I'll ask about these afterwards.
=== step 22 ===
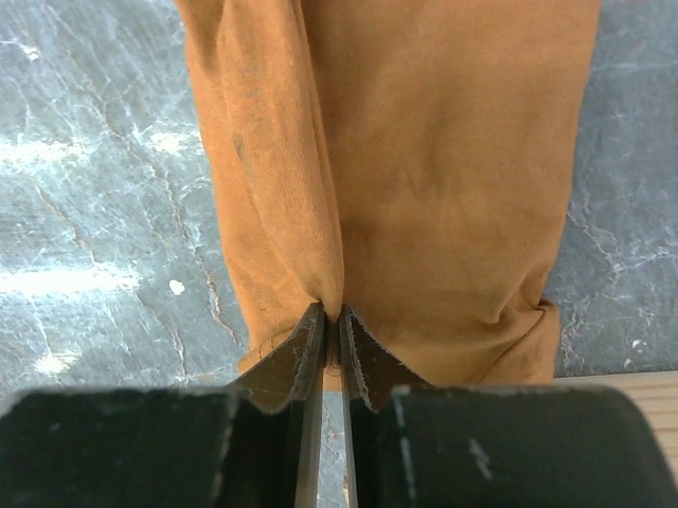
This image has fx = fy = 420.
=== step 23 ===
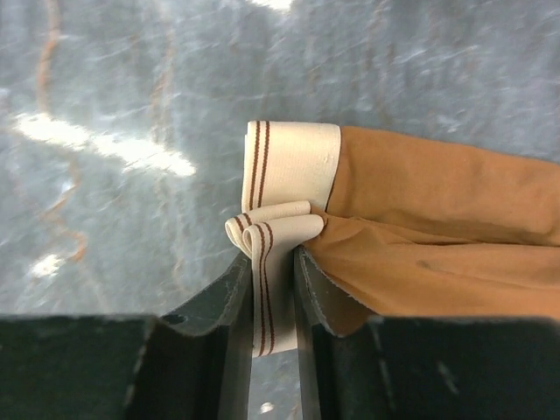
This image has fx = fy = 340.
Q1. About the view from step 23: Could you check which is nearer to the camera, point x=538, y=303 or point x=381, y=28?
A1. point x=381, y=28

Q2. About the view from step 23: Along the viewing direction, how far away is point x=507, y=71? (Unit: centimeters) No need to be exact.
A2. 14 centimeters

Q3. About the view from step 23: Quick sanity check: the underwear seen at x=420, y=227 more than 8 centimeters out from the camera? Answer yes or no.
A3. yes

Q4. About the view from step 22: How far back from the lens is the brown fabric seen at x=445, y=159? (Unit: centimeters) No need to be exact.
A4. 13 centimeters

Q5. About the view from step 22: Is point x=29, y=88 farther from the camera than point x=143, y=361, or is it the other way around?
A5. point x=143, y=361

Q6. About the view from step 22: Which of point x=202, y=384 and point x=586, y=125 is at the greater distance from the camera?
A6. point x=202, y=384

